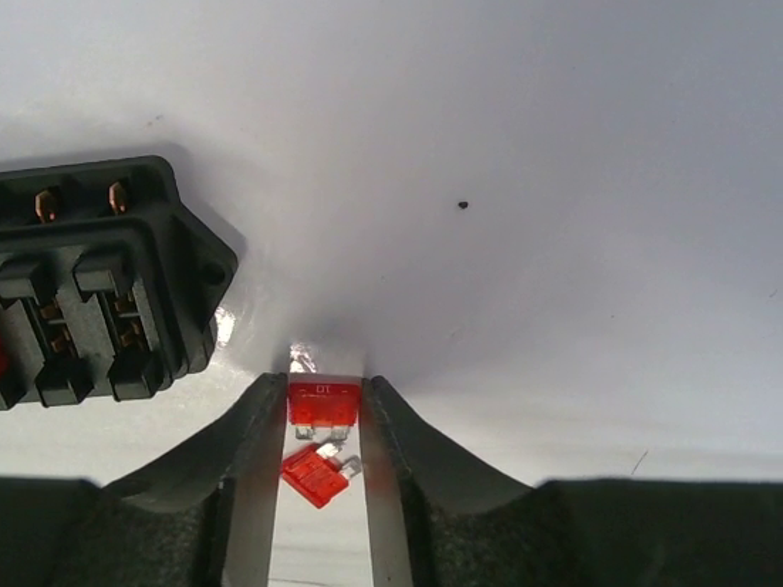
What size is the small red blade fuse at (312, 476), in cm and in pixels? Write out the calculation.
Actual size ~ 1.8 cm
Edges: (299, 493), (337, 447)
Size in pixels = sqrt((337 - 299)**2 + (493 - 447)**2) = 60 px
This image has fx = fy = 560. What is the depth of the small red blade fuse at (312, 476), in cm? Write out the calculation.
Depth = focal length * actual size / size in pixels = 560 * 1.8 / 60 = 16.8 cm
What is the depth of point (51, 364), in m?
0.117
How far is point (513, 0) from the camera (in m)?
0.108
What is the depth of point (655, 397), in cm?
15.5
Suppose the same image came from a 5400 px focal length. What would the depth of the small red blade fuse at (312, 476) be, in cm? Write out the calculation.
Depth = focal length * actual size / size in pixels = 5400 * 1.8 / 60 = 162.0 cm
